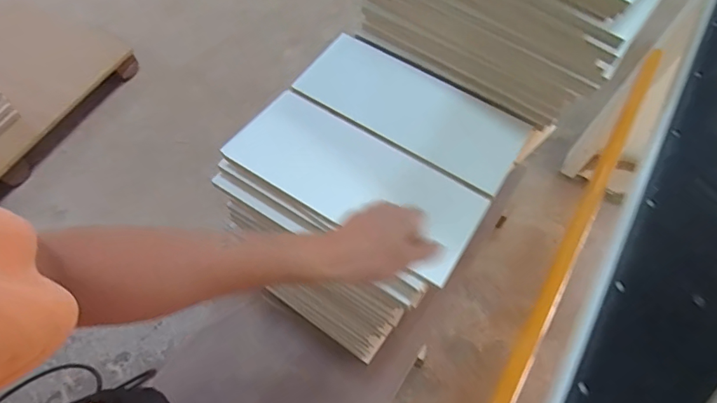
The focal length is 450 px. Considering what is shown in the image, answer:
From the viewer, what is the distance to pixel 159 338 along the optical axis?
140.1 cm

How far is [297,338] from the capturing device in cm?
125.8

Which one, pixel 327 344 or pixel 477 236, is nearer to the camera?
pixel 327 344

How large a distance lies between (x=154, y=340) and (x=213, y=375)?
28.1 cm

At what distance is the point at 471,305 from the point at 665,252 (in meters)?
0.961

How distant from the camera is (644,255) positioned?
523 millimetres

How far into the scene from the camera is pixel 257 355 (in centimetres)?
125.7

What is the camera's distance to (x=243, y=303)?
134.8 cm

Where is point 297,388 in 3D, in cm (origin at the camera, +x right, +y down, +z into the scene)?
(-16.8, 51.2, 124.0)

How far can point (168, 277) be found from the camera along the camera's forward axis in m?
0.360

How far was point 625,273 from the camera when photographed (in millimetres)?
518

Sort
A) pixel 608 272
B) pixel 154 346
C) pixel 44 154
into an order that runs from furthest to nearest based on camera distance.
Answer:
pixel 44 154
pixel 154 346
pixel 608 272

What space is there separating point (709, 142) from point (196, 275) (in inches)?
25.77

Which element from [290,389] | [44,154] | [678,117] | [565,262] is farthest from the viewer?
[44,154]

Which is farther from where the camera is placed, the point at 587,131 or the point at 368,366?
the point at 587,131

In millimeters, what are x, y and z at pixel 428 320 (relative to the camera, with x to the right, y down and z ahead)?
(207, 349, 1330)

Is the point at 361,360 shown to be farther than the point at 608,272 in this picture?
Yes

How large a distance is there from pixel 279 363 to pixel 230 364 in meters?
0.140

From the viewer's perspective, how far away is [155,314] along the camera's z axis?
1.245 ft

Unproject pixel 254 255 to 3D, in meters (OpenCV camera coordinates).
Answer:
(-0.087, 0.045, 0.378)

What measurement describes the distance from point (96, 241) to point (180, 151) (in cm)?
162.1

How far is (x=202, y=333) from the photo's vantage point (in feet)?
4.201

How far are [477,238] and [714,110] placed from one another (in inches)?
34.36
